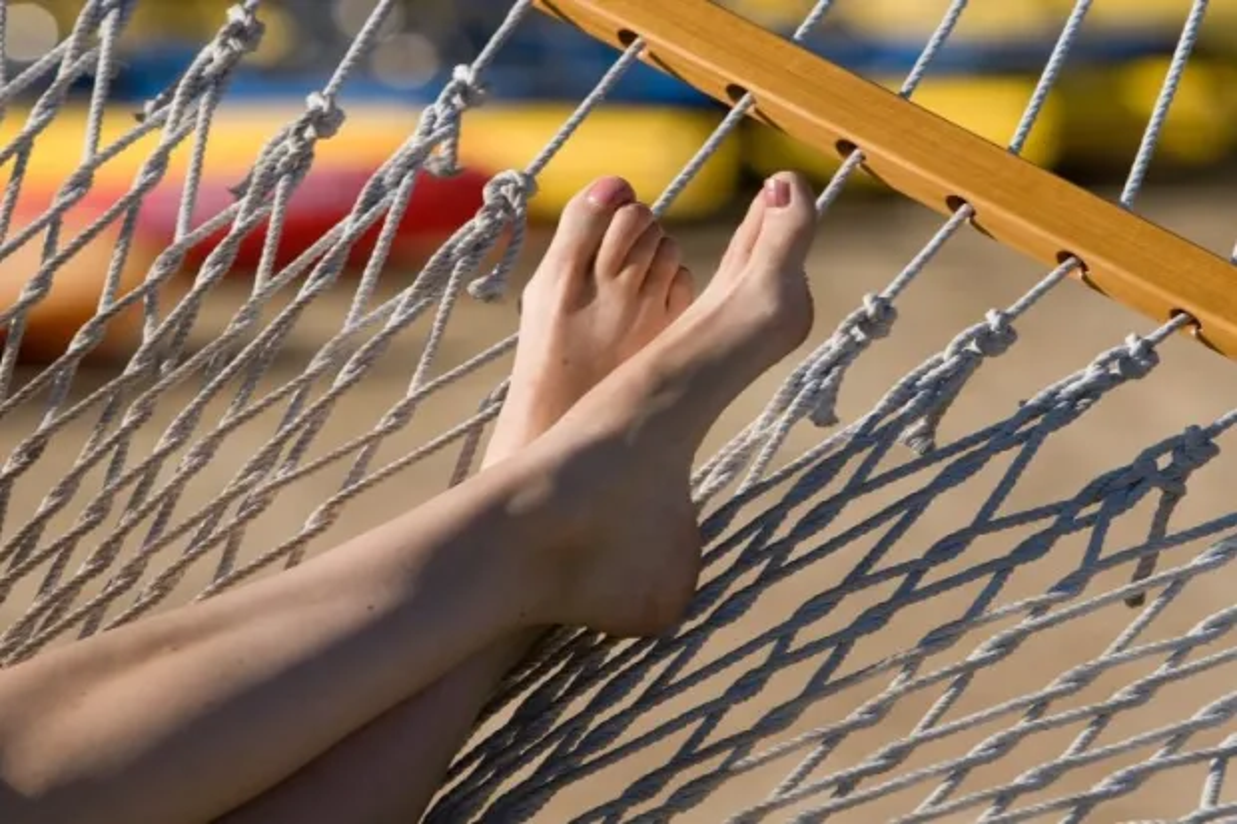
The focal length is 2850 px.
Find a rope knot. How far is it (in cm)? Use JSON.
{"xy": [497, 222], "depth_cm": 139.4}
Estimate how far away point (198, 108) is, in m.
1.42
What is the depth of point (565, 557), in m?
1.26
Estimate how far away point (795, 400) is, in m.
1.33
